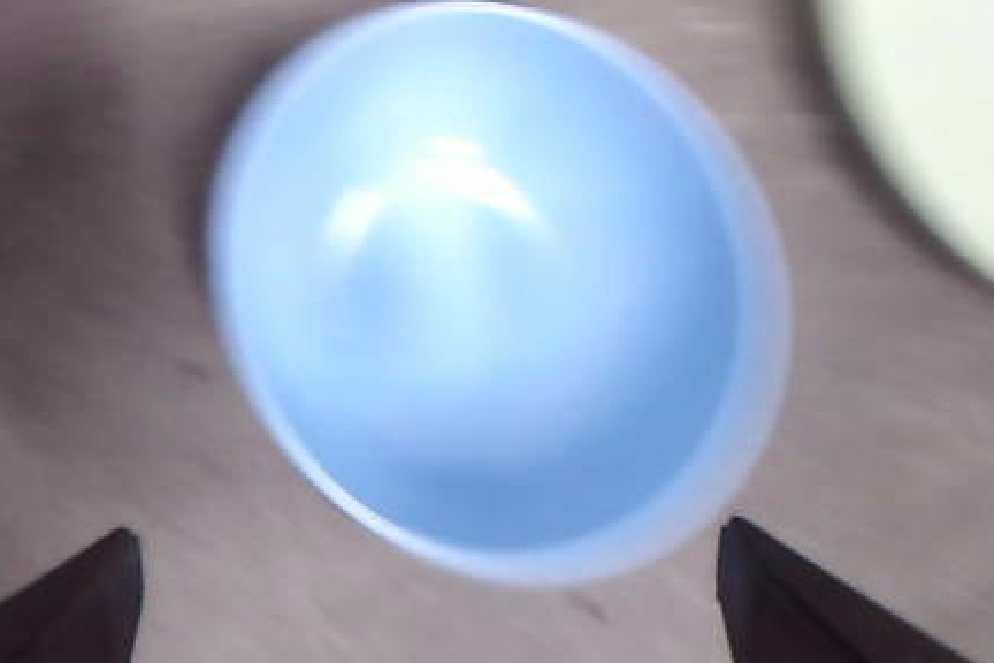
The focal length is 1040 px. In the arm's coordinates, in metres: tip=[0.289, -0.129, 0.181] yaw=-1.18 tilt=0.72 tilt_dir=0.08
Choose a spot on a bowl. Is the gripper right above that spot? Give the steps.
Bowl: at (500, 288)
Where the gripper would land: (286, 607)
Gap right in the image ≈ 0.054 m
Gap up in the image ≈ 0.084 m
Image right, in the arm's axes = (cos(yaw), sin(yaw)) = (cos(-1.18), sin(-1.18)) = (0.381, -0.925)
Image up, in the arm's axes = (-sin(yaw), cos(yaw)) = (0.925, 0.381)
Move = gap right × image right + gap up × image up = 0.054 × (0.381, -0.925) + 0.084 × (0.925, 0.381) = (0.098, -0.018) m
New position = tip + move = (0.289, -0.129) + (0.098, -0.018) = (0.387, -0.147) m
Length of the move = √(0.098² + (-0.018)²) = 0.100 m
Lined up (within 0.02 m)? 0.100 ≥ 0.02, so no
